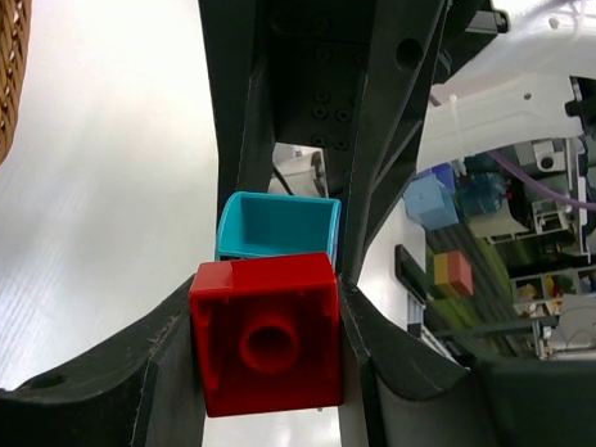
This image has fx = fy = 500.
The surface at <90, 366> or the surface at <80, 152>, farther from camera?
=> The surface at <80, 152>
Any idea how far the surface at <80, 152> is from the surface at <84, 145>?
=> 0.7 cm
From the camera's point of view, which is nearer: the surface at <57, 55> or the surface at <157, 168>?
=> The surface at <57, 55>
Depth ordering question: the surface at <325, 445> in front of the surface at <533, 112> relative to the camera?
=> No
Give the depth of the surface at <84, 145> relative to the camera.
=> 42.0 cm
